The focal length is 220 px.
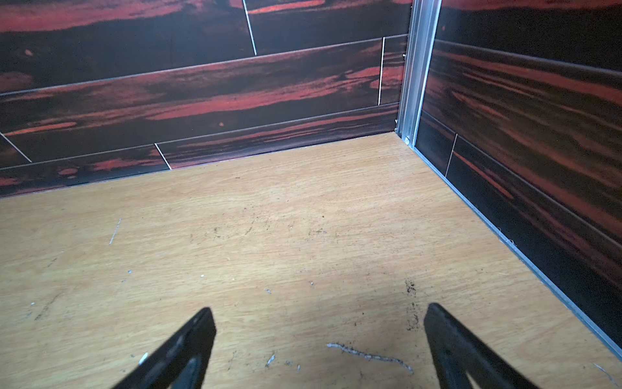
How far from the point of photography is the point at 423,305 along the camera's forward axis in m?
0.19

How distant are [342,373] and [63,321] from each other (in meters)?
0.28

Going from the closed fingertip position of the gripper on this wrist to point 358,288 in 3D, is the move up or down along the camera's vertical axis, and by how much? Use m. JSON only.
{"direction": "down", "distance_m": 0.035}

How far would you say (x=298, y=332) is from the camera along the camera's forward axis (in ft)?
0.61

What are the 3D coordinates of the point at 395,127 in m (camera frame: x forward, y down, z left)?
(0.482, -0.136, -0.178)

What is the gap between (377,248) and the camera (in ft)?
0.80

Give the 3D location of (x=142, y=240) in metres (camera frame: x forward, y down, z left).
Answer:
(0.290, 0.059, 0.230)

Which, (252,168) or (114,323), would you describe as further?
(252,168)

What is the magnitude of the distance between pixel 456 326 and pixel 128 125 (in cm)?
53.0

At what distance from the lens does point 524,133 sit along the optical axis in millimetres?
245

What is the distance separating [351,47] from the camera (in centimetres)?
38.2

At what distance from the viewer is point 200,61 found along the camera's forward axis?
357 millimetres

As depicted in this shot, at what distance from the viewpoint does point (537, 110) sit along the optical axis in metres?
0.23

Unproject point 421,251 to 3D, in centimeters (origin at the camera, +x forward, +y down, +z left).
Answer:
(23.6, 5.8, -11.6)

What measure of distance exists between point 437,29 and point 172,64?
1.413 ft

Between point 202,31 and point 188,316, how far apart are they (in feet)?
1.21

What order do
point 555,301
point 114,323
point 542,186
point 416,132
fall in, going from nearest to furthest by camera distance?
point 555,301 → point 114,323 → point 542,186 → point 416,132

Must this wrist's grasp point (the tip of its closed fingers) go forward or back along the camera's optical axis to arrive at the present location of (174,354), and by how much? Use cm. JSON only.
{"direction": "back", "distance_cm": 2.3}

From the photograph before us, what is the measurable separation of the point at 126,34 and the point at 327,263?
42.1 centimetres

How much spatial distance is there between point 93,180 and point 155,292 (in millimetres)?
381

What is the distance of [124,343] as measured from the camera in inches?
7.68

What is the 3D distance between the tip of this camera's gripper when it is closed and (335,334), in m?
0.11

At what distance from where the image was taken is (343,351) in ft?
0.57

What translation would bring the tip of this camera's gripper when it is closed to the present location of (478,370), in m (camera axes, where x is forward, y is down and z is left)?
(-0.030, -0.001, -0.048)

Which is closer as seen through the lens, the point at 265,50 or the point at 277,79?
the point at 265,50

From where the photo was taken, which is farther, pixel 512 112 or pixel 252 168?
pixel 252 168

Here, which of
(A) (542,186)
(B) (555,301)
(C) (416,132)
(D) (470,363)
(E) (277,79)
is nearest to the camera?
(D) (470,363)
